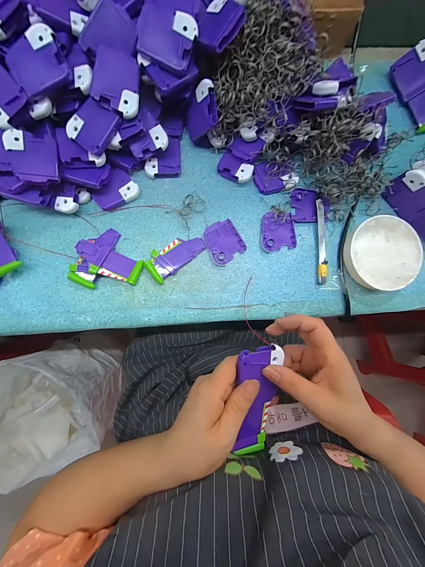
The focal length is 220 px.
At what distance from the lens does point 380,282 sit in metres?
0.313

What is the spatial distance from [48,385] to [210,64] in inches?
34.58

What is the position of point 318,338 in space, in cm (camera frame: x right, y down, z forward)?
(10.9, 5.6, 22.3)

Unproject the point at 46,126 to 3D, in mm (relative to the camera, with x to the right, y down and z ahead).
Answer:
(-215, -204, 283)

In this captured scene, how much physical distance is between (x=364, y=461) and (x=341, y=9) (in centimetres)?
56.9

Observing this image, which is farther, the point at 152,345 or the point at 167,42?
the point at 152,345

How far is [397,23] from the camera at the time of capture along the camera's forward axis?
110.5cm

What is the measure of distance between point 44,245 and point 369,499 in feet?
1.532

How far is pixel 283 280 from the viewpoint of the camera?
1.079 feet

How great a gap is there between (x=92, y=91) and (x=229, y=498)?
0.439m

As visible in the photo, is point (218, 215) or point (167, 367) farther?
point (167, 367)

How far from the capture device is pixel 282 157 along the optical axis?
0.322 meters

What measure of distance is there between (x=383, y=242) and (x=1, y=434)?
3.329ft

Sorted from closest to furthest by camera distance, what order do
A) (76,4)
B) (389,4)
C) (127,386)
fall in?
1. (76,4)
2. (127,386)
3. (389,4)

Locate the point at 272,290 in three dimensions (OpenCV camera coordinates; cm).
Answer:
(9.0, 1.0, 32.7)

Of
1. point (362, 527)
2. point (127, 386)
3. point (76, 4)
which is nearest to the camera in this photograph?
point (362, 527)

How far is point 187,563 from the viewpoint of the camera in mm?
155

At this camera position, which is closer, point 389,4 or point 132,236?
point 132,236

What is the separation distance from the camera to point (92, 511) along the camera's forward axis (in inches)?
8.61

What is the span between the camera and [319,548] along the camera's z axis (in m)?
0.152

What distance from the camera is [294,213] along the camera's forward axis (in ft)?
1.102

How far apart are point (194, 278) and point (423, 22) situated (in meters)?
1.740

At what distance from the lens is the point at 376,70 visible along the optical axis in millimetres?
368
